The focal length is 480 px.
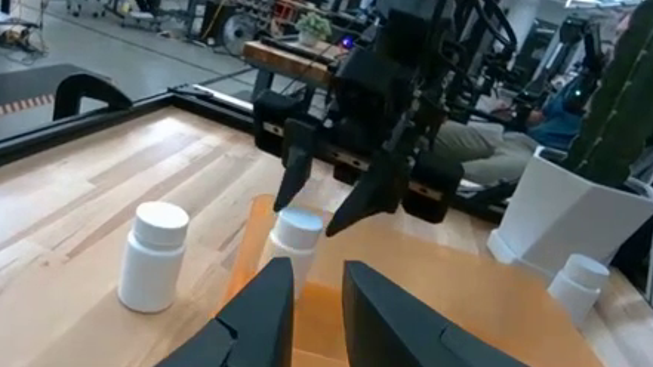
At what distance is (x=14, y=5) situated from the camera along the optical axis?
4.092 metres

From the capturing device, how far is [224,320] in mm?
72

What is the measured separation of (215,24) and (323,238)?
4.252 m

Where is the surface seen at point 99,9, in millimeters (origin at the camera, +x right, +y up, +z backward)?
(-2234, 1716, -4569)

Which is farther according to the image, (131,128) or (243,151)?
(243,151)

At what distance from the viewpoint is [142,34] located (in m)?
4.862

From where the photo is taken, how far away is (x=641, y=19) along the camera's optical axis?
1.726 ft

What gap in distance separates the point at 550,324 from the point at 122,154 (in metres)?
0.471

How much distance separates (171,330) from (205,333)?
0.274 metres

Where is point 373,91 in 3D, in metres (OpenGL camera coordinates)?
(0.034, 0.070, -0.371)

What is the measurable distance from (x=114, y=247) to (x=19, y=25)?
413.7 cm

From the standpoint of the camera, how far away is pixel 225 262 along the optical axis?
414 millimetres

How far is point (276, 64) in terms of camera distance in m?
1.632

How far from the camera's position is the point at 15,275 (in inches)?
12.14

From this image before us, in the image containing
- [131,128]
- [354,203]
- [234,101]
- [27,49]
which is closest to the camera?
[354,203]

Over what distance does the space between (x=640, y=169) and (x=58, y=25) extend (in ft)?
15.463

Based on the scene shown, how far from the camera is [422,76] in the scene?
40.8 centimetres

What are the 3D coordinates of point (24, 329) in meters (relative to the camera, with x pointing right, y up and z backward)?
(-0.184, -0.089, -0.270)

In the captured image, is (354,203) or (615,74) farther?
(615,74)

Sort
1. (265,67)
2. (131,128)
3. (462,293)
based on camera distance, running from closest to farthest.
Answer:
(462,293) < (131,128) < (265,67)

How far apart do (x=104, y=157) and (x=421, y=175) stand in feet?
1.164

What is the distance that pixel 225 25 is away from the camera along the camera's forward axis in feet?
14.079

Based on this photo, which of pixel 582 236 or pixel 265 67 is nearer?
pixel 582 236
